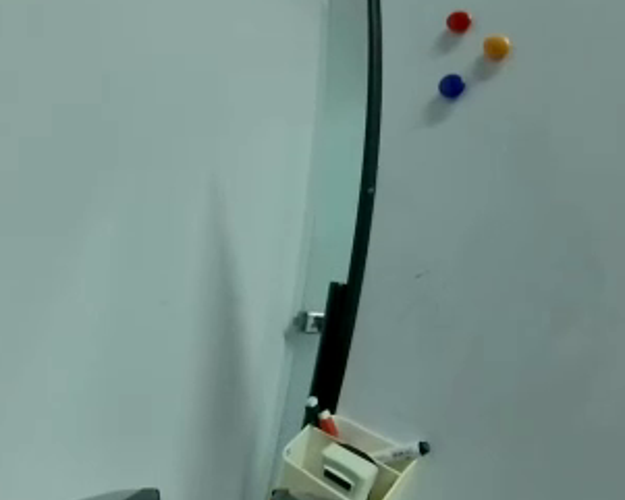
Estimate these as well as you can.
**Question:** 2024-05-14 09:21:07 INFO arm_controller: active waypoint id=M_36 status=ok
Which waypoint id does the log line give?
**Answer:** M_36

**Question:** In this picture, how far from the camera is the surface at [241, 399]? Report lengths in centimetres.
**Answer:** 88.1 cm.

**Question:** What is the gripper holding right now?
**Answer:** Nothing that can be seen.

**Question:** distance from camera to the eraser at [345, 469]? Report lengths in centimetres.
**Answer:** 24.3 cm.

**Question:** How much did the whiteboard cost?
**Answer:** The photo doesn't show a price, so I can't tell what it cost.

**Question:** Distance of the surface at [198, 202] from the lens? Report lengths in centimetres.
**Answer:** 73.4 cm.

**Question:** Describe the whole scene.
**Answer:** The camera looks at a pale whiteboard surface beside a light-coloured wall or panel, with a dark curved edge running between them. Small coloured round magnets sit near the top right, and a cream holder with markers and other items is at the bottom.

